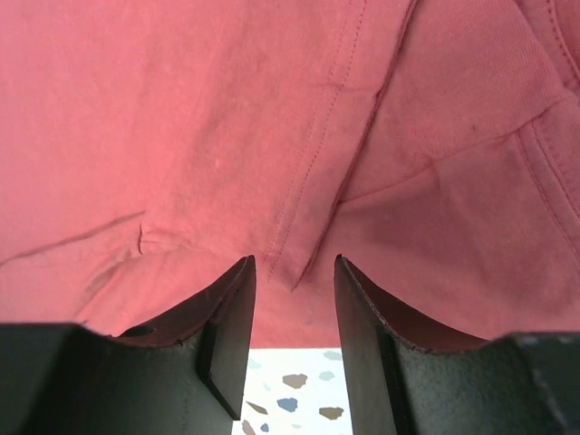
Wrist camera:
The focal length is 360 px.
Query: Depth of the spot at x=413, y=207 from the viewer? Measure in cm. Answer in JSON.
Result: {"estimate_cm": 15.1}
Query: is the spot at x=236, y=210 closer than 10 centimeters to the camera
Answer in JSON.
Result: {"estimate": false}
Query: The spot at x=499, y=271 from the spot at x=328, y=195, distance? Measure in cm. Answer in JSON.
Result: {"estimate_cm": 8.0}
